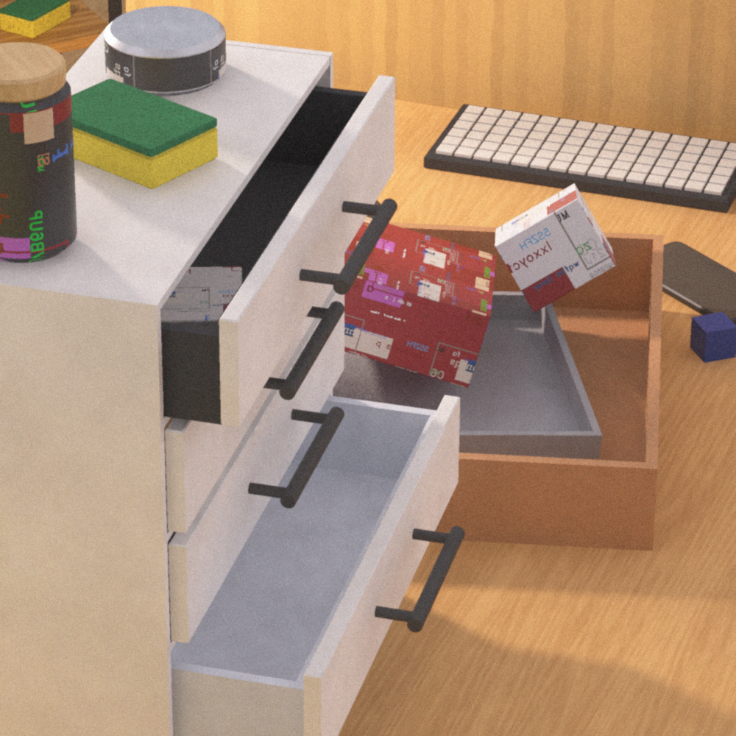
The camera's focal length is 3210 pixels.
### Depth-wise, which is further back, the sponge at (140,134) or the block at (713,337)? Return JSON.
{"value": "block"}

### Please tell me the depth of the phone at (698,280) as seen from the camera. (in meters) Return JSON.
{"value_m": 2.89}

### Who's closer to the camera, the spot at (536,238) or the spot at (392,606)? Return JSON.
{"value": "spot at (392,606)"}

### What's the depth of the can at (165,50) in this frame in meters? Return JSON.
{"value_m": 2.21}

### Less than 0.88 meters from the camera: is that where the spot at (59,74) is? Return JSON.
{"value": false}

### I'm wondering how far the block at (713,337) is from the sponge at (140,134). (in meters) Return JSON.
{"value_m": 0.81}

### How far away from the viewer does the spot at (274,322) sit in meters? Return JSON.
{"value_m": 2.04}

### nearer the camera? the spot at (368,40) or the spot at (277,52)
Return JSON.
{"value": "spot at (277,52)"}

